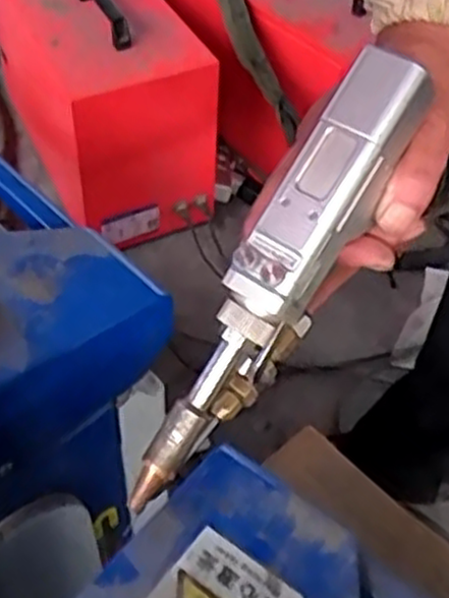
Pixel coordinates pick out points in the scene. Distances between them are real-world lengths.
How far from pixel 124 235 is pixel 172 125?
0.217m

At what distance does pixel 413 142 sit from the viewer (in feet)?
1.228

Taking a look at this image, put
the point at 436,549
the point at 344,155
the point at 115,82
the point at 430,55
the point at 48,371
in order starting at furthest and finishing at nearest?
the point at 115,82 > the point at 436,549 > the point at 48,371 > the point at 430,55 > the point at 344,155

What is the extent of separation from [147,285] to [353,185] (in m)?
0.197

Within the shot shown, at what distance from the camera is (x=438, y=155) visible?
0.378 metres

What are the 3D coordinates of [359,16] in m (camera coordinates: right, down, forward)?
(0.233, -0.484, 1.276)

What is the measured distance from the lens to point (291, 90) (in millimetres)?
1220

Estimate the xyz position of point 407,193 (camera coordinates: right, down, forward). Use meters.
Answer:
(0.089, -0.052, 0.376)

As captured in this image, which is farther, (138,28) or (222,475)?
(138,28)

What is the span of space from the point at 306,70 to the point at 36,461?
3.021ft

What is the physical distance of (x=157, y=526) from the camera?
38.5cm

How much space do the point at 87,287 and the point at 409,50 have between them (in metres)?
0.242

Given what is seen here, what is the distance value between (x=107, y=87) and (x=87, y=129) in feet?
0.241

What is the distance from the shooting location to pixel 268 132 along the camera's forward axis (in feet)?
5.015

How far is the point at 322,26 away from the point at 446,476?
73.3 centimetres

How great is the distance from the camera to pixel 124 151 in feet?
4.045

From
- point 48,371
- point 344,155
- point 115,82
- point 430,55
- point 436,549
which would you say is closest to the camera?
point 344,155

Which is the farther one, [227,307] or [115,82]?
[115,82]

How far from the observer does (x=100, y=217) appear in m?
1.303

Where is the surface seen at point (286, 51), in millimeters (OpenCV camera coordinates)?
(105, -416, 1248)

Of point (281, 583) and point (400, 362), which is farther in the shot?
point (400, 362)

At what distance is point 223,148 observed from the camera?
150.7 centimetres

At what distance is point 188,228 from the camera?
1385 millimetres
